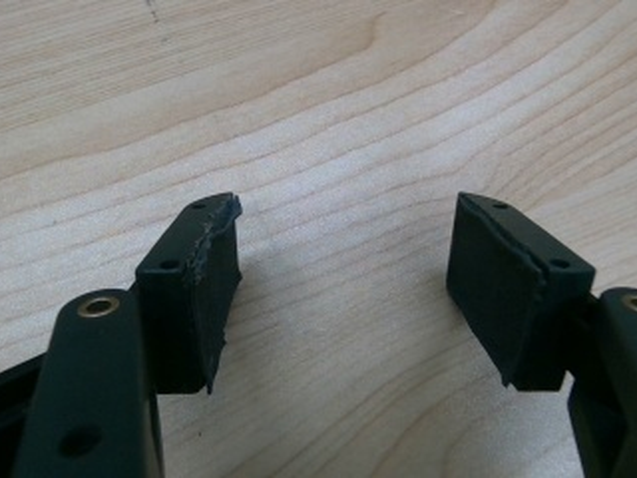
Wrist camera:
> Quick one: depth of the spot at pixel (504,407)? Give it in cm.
It's about 10 centimeters away.
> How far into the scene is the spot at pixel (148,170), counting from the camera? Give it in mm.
About 125 millimeters.
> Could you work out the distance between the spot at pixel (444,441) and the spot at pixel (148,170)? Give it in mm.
The distance is about 105 millimeters.
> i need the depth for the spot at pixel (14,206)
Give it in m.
Estimated at 0.12 meters.
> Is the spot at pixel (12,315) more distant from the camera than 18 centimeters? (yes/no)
No.
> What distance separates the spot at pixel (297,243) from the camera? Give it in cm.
Depth: 12 centimeters.
